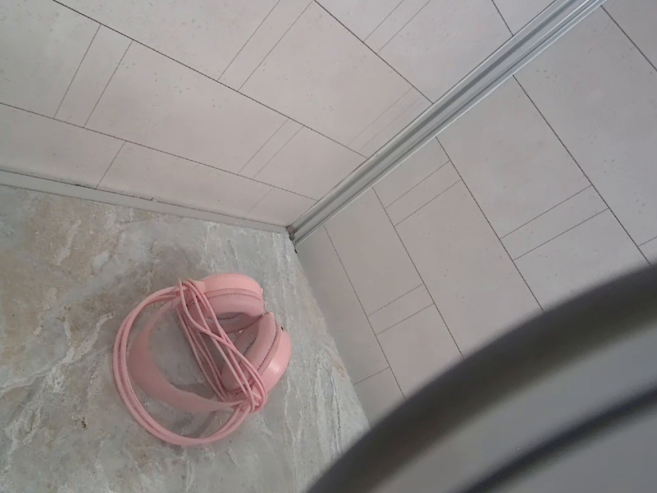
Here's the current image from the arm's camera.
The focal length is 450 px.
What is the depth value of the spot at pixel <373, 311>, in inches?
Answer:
34.9 in
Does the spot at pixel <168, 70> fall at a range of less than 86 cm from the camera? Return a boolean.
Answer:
true
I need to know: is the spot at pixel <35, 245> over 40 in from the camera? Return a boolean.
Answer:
false
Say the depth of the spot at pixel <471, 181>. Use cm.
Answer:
81.8 cm
